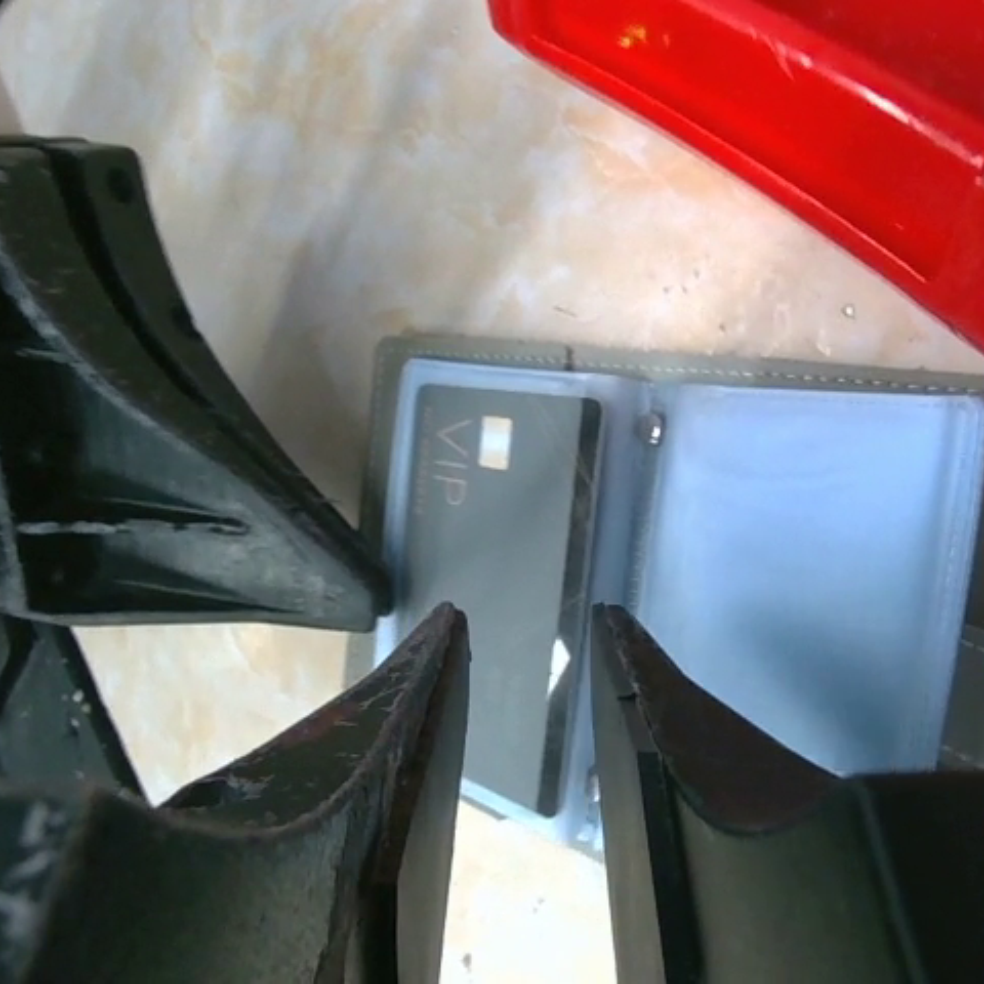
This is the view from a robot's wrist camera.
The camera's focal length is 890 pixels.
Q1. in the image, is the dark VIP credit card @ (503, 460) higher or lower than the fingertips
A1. higher

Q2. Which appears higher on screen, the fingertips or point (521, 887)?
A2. the fingertips

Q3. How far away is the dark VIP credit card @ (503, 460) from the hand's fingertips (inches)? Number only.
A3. 1.8

